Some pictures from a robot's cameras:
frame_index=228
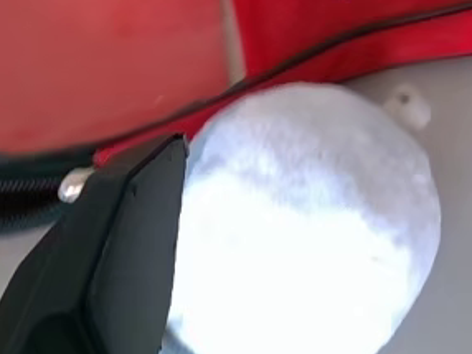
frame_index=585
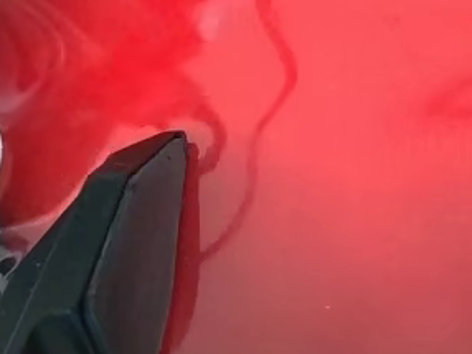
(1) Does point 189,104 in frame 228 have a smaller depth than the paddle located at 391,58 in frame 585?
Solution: No.
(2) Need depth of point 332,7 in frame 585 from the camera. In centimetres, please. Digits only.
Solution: 14.6
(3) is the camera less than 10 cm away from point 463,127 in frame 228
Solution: No.
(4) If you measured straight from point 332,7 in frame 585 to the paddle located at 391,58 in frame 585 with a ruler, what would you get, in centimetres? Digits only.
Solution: 1.9
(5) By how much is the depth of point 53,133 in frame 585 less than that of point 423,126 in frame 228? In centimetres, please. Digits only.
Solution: 8.6
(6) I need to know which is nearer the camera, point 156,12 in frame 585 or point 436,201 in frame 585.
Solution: point 436,201 in frame 585
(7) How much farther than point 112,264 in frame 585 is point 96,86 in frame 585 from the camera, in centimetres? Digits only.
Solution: 6.2
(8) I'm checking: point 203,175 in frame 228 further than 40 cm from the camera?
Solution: No.
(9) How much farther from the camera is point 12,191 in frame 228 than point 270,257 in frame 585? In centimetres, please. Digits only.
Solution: 10.4
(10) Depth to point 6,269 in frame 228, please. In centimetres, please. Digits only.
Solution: 23.5
